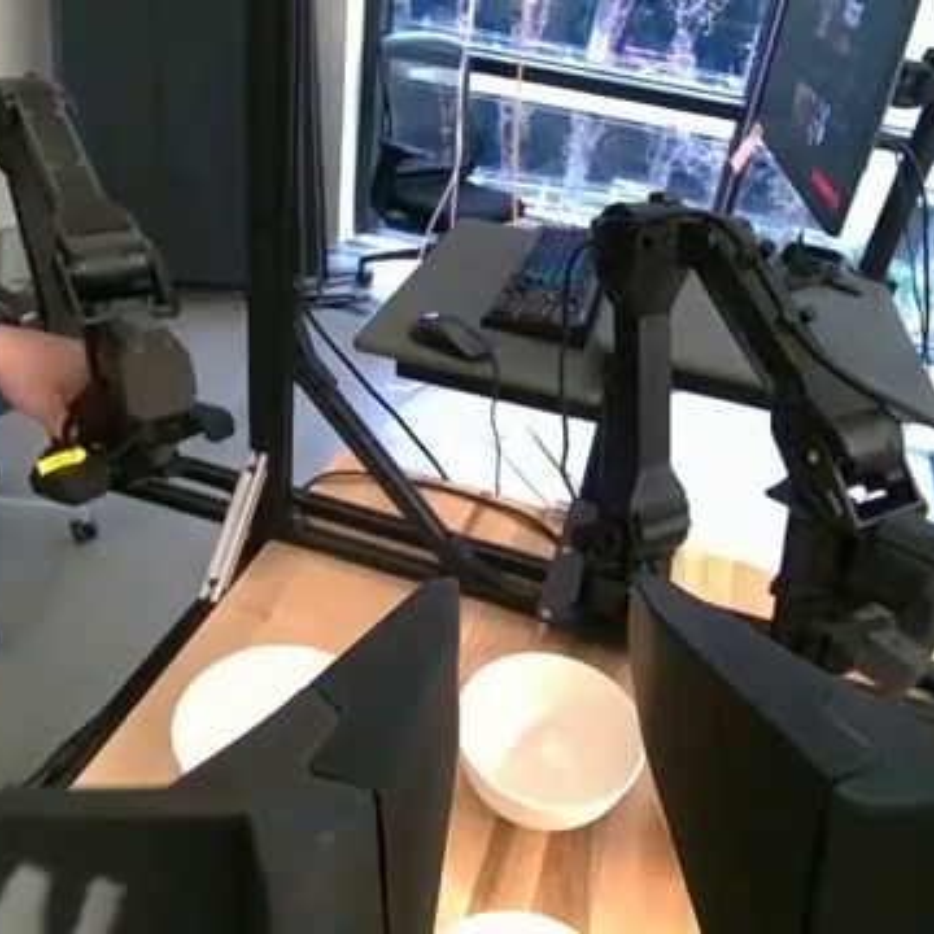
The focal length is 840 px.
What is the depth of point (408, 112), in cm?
379.4
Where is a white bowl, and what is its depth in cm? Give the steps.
Location: (548, 717)
Edges: (551, 655), (551, 828)
Apparent size = 828 - 655 = 173 px
Actual size ≈ 14.8 cm
Depth = focal length * actual size / apparent size = 840 * 14.8 / 173 = 71.9 cm
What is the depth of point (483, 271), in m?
1.483
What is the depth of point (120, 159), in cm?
320.6
